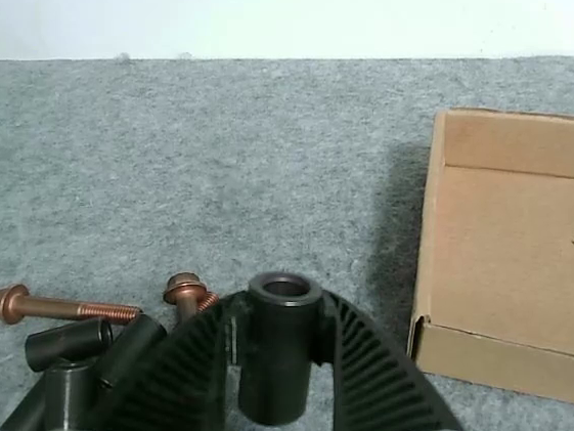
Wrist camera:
The camera is separated from the upright black sleeve at (x=274, y=371) by 12.3 cm.
The box at (x=538, y=267) sits 23.1 cm from the camera.
Between the surface at (x=216, y=136) and the surface at (x=454, y=397), the one more in the foreground is the surface at (x=454, y=397).
